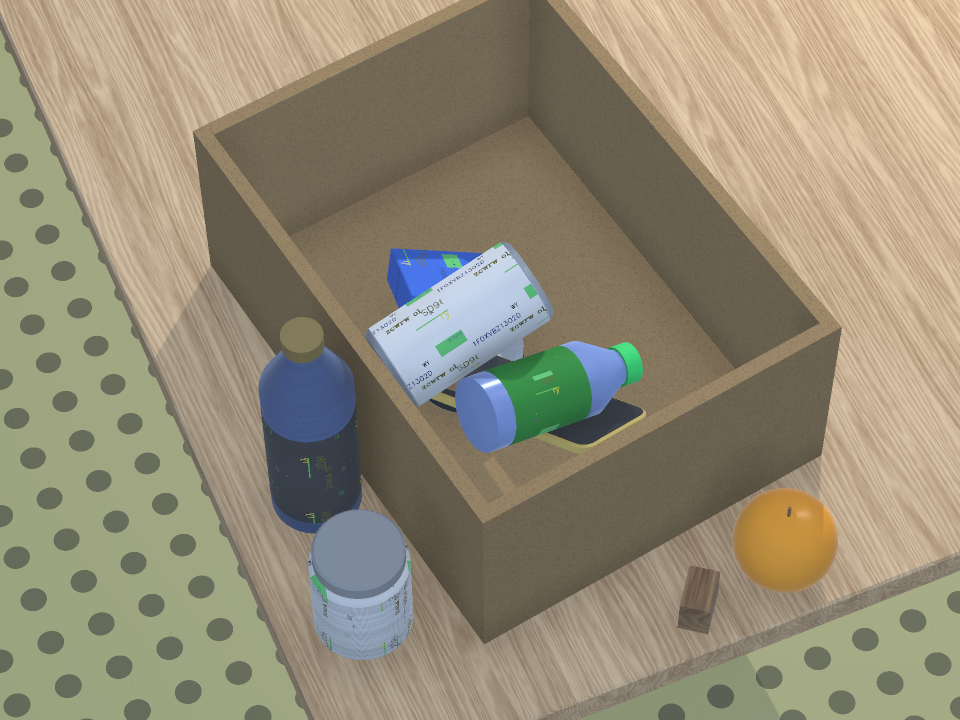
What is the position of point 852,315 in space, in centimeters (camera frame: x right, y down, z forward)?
(28.8, -3.4, 240.4)

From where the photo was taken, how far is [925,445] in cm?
233.7

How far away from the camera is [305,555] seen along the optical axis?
2287 mm

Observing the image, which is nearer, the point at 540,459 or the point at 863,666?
the point at 540,459

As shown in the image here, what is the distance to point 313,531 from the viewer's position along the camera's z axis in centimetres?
229.5

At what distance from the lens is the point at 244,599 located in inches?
123.49

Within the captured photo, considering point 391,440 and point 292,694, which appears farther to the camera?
point 292,694

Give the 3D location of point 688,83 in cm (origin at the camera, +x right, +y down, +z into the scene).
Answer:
(17.0, -22.5, 253.3)

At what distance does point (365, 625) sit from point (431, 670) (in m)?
0.073

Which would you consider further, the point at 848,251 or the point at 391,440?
the point at 848,251

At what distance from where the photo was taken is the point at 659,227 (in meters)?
2.375

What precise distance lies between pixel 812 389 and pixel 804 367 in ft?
0.127

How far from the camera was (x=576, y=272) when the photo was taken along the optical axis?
7.954ft

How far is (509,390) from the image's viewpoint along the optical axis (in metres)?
2.170

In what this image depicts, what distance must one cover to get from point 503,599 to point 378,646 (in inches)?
3.79

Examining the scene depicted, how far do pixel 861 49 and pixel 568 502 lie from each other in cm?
59.0

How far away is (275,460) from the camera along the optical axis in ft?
7.326
